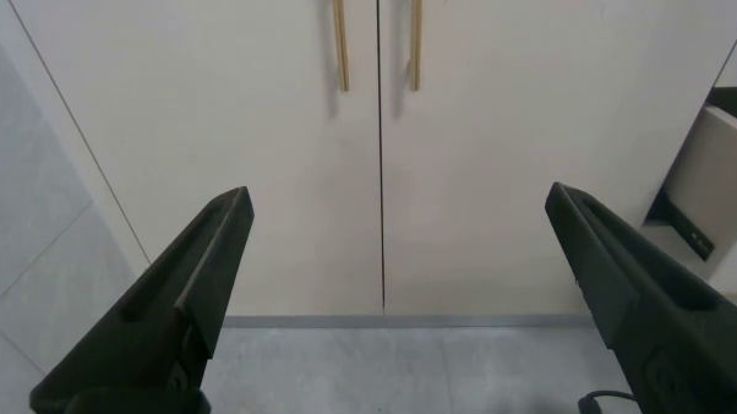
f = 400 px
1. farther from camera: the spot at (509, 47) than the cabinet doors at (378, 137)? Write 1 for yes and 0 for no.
0
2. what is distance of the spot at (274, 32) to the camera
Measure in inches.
In camera coordinates, the spot at (274, 32) has a depth of 17.5 in.
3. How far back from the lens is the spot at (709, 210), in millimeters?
The camera is separated from the spot at (709, 210) by 487 mm.
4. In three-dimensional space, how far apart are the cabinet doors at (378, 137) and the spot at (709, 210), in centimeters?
Measured in 3D, the distance from the cabinet doors at (378, 137) to the spot at (709, 210) is 42.1 cm.
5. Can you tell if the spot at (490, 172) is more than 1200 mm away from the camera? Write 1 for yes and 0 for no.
0
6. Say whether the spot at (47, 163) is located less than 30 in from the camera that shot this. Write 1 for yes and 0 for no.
1
